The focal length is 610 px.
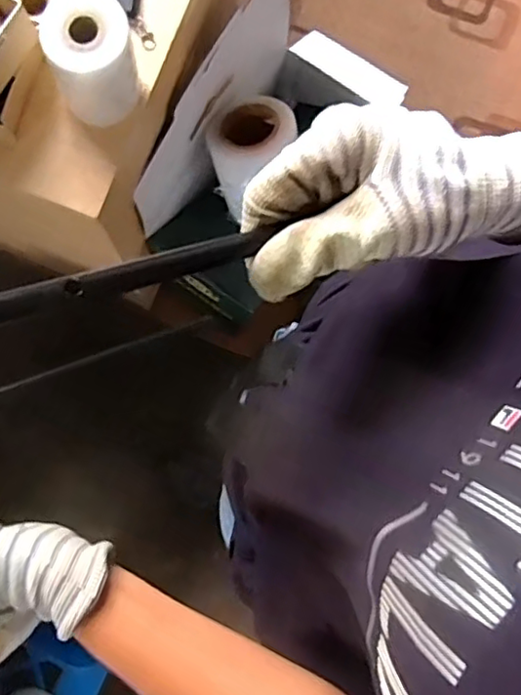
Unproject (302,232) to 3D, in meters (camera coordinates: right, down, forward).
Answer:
(0.015, -0.044, 0.233)

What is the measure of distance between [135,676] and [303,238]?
0.247m

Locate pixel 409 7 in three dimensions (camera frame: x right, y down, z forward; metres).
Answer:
(0.325, -0.769, 1.399)

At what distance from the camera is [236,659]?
1.110ft

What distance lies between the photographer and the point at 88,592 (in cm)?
31.8

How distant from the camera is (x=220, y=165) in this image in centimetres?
86.0

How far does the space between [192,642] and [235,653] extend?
2.5 centimetres

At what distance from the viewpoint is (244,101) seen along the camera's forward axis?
2.767 feet

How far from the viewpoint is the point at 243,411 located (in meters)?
0.420

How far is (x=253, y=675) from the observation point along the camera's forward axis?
332 millimetres

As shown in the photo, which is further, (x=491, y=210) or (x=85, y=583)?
(x=85, y=583)

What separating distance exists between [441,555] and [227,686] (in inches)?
7.26

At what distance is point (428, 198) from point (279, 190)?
2.15 inches

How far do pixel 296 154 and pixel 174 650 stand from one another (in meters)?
0.261

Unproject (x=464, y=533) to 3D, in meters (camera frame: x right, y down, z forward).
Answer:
(0.060, 0.056, 0.195)

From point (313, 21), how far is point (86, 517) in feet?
3.923

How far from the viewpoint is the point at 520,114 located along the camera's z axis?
142.8 cm

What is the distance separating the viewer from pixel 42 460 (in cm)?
112.8

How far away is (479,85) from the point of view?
55.71 inches
